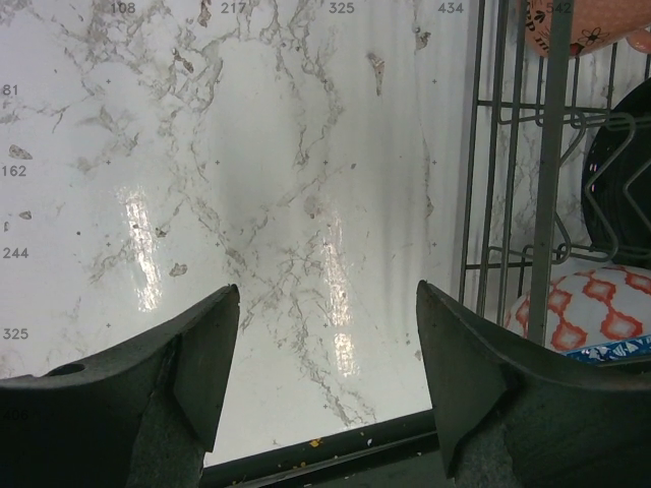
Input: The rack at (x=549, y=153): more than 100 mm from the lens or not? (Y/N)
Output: Y
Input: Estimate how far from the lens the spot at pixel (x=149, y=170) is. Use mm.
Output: 231 mm
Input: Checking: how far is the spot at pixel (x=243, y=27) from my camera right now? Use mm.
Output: 232 mm
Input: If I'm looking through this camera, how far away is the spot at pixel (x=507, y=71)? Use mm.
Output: 279 mm
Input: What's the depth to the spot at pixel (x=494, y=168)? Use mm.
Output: 286 mm
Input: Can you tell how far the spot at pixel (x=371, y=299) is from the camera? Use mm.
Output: 280 mm
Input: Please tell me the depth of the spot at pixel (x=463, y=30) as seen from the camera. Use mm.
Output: 265 mm
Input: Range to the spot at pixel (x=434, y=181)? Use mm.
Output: 278 mm
